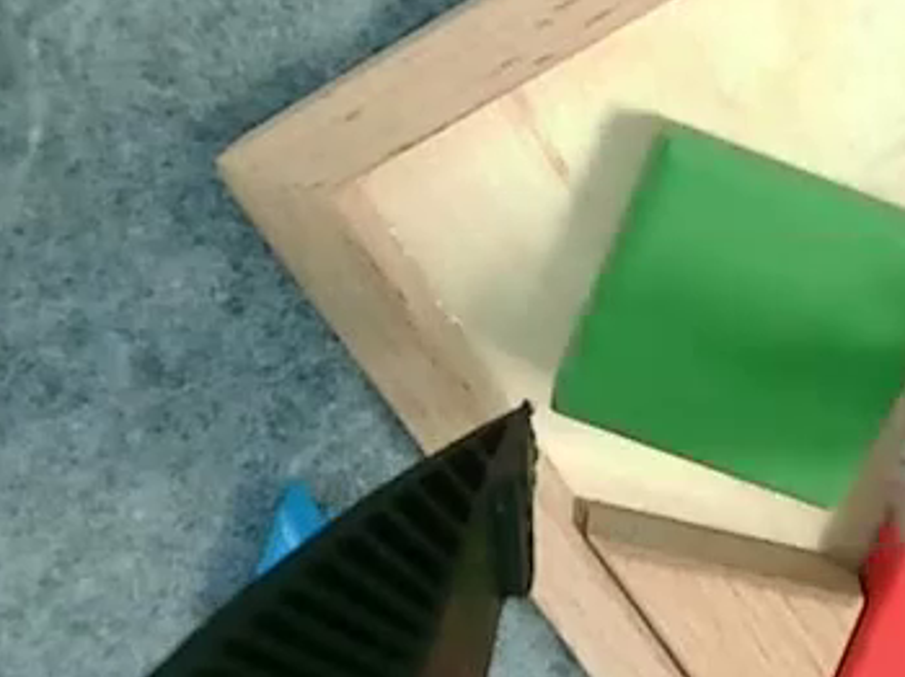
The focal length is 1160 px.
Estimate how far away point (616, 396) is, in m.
0.131
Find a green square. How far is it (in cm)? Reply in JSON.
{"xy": [766, 306], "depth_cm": 12.6}
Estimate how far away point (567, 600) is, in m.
0.145
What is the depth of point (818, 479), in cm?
13.4
